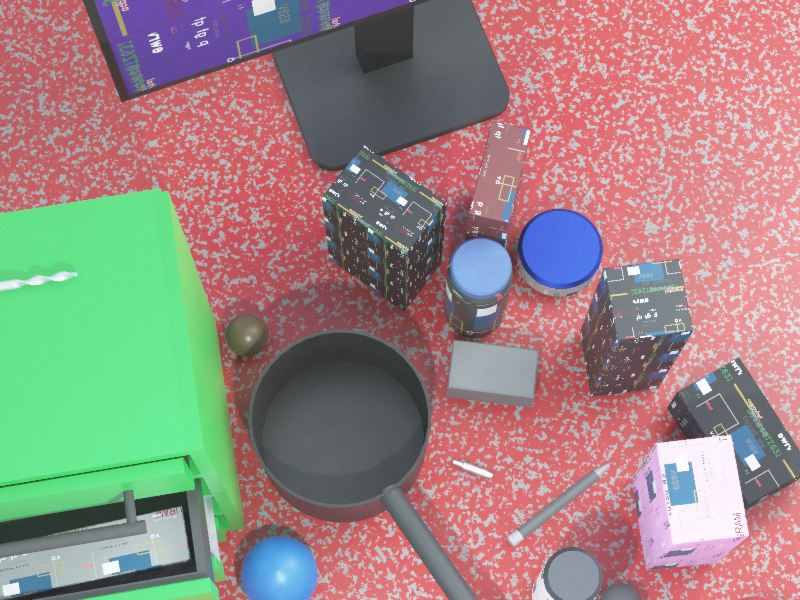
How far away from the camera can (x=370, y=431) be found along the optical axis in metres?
1.62

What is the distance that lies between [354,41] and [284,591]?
1.933 feet

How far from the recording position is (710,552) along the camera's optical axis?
1513 mm

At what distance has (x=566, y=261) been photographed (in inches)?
64.64

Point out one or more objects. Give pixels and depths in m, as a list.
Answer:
- plug (473, 469): 1.605 m

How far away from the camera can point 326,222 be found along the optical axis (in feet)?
5.15

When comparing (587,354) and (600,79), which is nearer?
(587,354)

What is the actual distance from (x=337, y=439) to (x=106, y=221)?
407mm

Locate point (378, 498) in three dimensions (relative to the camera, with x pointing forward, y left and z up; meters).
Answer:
(1.509, 0.020, -0.182)

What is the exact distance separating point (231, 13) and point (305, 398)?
388 millimetres

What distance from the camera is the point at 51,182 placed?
5.588 ft

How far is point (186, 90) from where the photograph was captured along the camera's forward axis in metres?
1.74

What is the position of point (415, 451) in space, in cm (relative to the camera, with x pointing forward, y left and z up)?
(161.5, -1.5, -14.8)

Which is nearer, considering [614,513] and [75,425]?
[75,425]

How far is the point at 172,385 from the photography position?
1.27 m

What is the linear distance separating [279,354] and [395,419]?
14.8 cm

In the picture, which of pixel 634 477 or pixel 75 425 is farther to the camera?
pixel 634 477

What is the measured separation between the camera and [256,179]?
1.71 m
